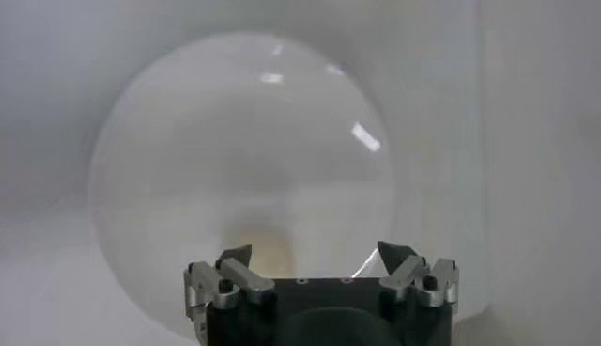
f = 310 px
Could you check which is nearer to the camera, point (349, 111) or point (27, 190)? Should be point (27, 190).
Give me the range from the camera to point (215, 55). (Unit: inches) 11.5 inches, roughly.
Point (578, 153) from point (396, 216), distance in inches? They're about 8.6 inches apart.
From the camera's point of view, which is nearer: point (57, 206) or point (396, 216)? Point (57, 206) is nearer.
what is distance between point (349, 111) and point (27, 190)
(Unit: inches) That's roughly 11.9 inches.
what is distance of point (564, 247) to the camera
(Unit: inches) It's 14.9 inches away.
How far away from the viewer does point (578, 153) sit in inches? I'd say 14.0 inches.
